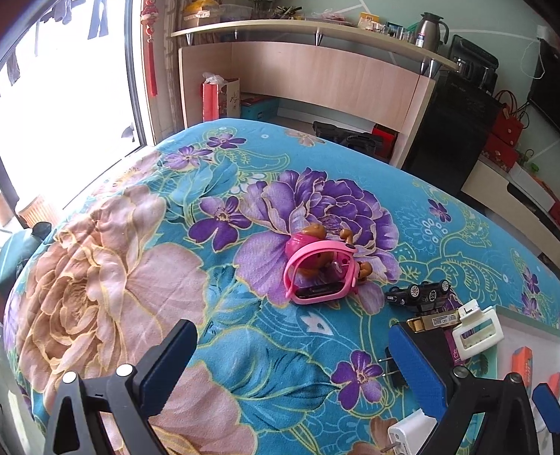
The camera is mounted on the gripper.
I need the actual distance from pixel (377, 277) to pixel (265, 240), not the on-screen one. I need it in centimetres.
approx. 11.9 centimeters
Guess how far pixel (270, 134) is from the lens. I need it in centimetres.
approx. 40.1 centimeters
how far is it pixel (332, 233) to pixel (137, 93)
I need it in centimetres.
approx. 149.4 centimeters
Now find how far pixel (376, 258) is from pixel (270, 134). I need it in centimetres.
approx. 29.4 centimeters
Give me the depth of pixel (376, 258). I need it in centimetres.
approx. 23.0 centimeters
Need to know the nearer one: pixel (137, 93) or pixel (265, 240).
pixel (265, 240)
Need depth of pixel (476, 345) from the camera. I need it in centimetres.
approx. 13.2 centimeters
